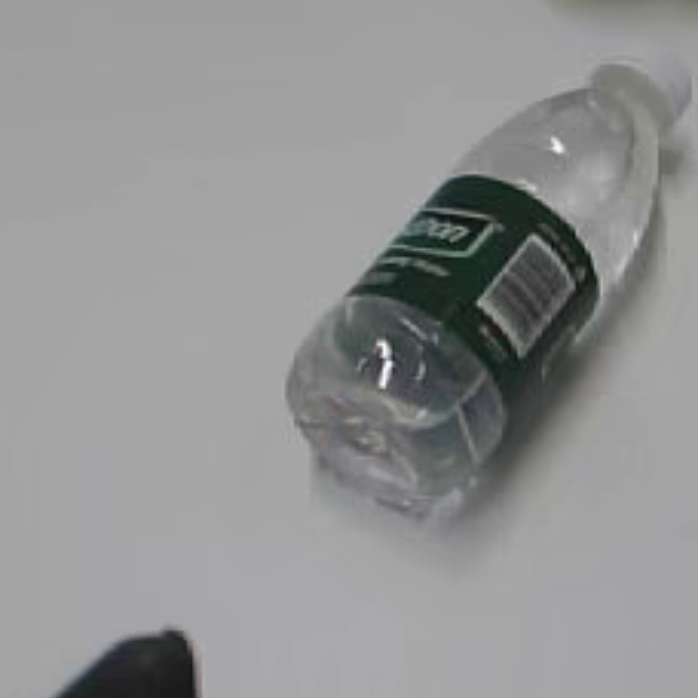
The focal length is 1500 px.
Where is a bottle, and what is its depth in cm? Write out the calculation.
Location: (411, 378)
Edges: (423, 208), (583, 326)
Size in pixels = sqrt((583 - 423)**2 + (326 - 208)**2) = 199 px
Physical size ~ 5.6 cm
Depth = focal length * physical size / size in pixels = 1500 * 5.6 / 199 = 42.2 cm
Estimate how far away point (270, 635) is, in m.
0.396
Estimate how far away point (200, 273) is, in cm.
48.6
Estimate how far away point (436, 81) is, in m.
0.547
